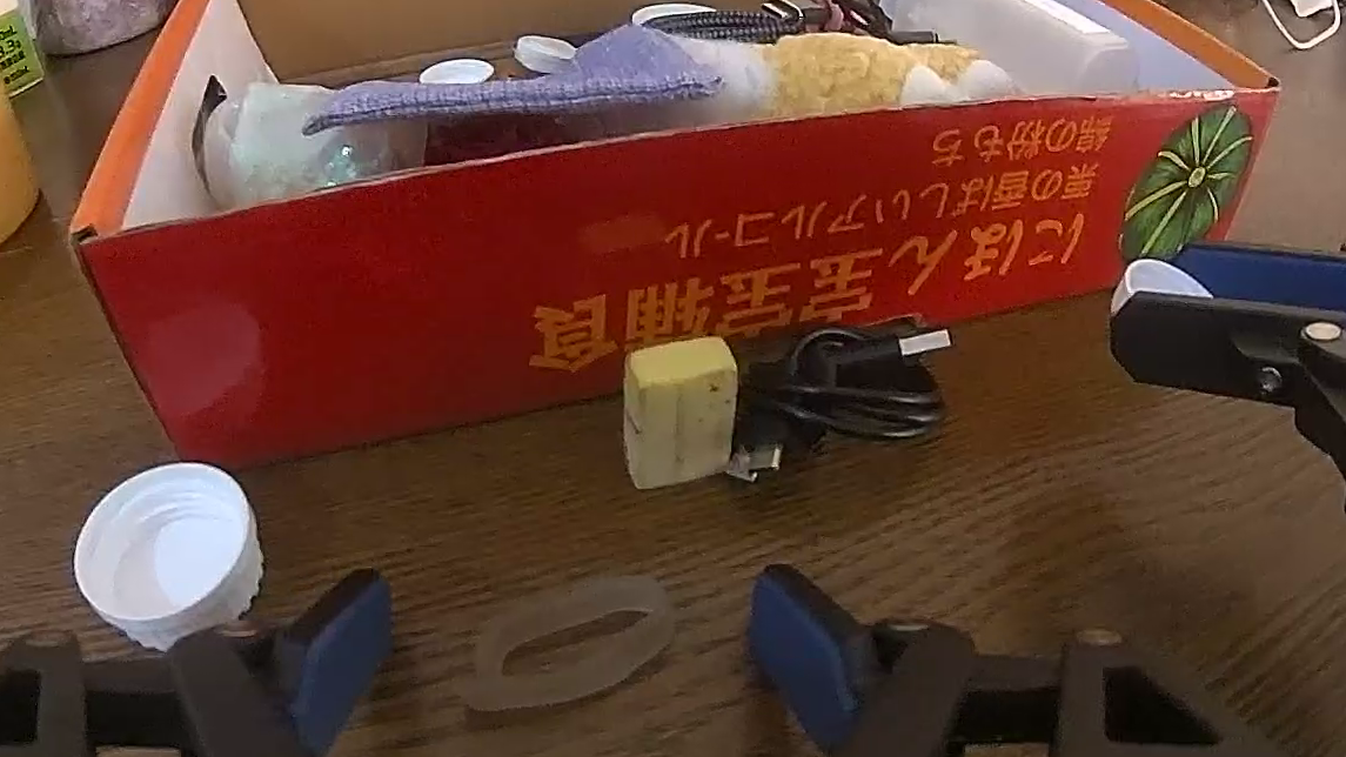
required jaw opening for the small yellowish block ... 23 mm
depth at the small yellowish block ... 173 mm
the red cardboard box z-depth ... 178 mm
